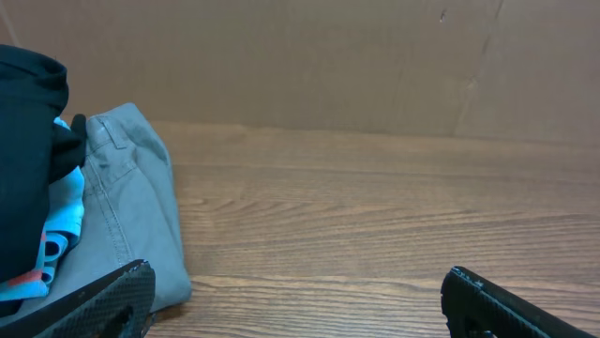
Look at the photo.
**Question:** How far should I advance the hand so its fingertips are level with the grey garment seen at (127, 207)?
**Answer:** 15.6 cm

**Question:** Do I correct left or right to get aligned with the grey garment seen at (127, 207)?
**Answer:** left

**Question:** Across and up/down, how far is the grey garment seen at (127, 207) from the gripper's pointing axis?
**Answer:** left 15.4 cm and down 7.6 cm

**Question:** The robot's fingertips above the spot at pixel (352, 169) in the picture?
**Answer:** no

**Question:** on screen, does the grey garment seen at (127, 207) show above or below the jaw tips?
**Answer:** above

